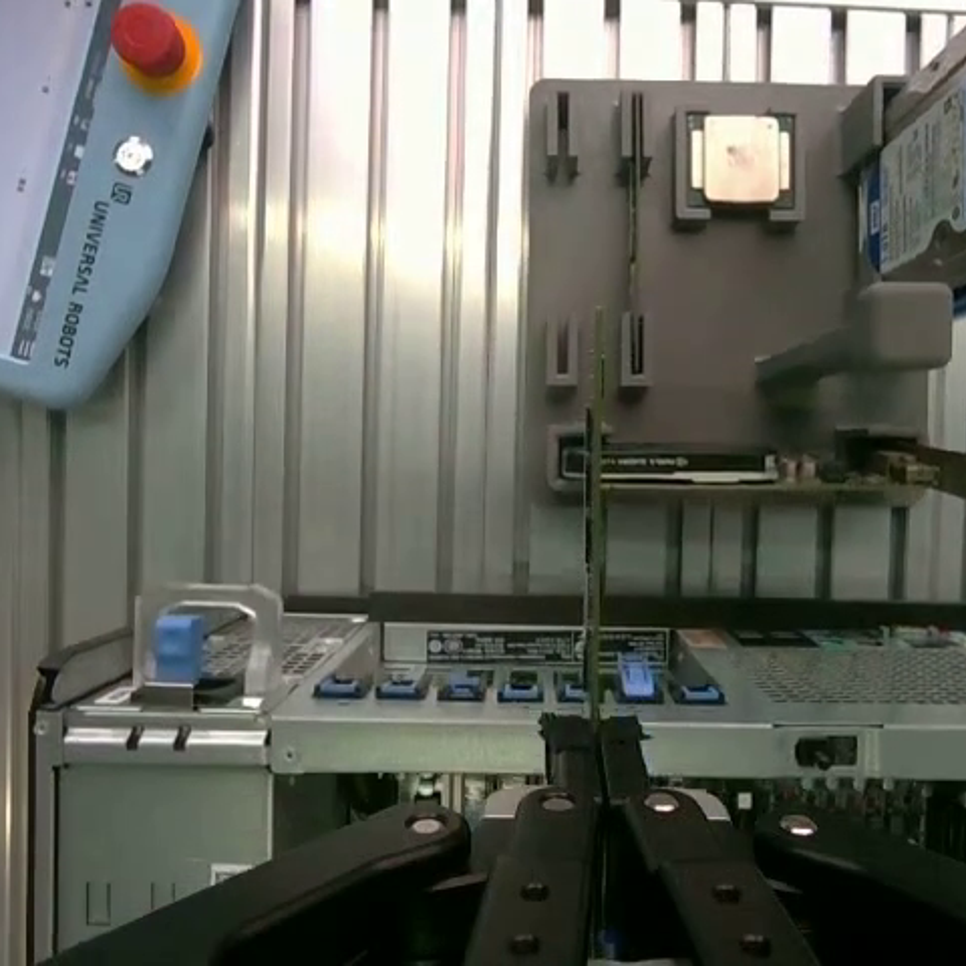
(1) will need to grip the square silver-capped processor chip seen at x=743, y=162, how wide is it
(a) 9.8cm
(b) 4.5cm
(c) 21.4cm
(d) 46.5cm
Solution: (b) 4.5cm
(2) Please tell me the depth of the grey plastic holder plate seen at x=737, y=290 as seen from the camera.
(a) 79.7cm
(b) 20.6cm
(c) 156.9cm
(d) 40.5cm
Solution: (d) 40.5cm
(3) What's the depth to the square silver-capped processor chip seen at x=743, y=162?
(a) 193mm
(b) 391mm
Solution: (b) 391mm
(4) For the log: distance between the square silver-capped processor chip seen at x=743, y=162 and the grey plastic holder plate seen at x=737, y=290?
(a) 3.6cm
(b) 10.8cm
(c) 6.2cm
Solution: (c) 6.2cm
